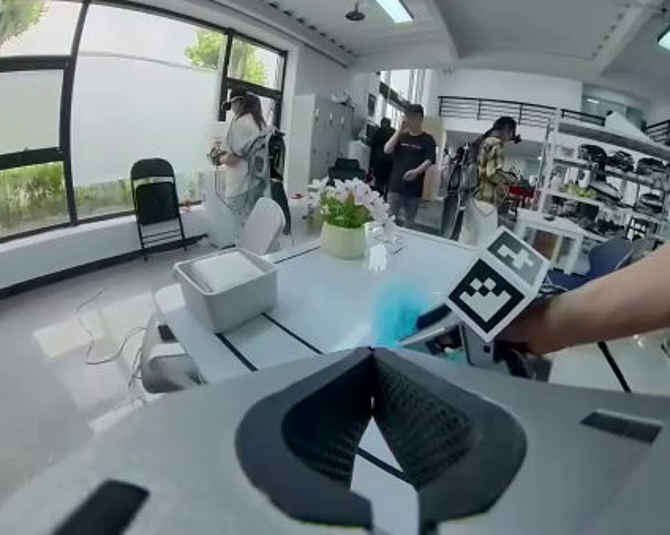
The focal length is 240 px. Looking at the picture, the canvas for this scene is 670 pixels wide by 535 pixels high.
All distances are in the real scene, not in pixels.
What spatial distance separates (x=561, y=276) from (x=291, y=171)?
11.093ft

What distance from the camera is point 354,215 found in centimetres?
57.6

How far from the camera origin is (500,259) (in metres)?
0.179

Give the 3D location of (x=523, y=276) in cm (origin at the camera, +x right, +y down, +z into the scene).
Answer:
(16.1, 1.3, 16.9)

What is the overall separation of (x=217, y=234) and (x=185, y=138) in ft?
3.954

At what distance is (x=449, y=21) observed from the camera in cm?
163.0

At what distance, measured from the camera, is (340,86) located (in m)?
3.428

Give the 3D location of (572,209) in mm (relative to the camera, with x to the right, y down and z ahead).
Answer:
(3050, -653, 2121)

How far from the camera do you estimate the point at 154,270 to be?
203.2 centimetres

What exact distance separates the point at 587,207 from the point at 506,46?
2422mm

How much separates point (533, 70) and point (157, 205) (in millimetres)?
4776

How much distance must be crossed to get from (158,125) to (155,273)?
5.148 feet

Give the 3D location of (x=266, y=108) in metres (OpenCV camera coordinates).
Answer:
(-1.058, -2.245, 2.946)

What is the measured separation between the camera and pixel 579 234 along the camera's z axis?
1321 mm

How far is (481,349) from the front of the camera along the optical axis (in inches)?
8.09

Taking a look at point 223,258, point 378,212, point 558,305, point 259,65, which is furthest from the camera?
point 259,65

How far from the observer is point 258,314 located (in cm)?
38.7

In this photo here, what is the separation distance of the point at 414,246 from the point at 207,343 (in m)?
0.611

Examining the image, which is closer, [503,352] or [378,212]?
[503,352]

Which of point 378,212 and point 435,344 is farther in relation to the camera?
point 378,212

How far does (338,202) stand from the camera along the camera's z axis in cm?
57.0

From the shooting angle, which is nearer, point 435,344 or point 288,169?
point 435,344

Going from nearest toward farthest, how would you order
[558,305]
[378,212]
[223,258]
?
[558,305] → [223,258] → [378,212]
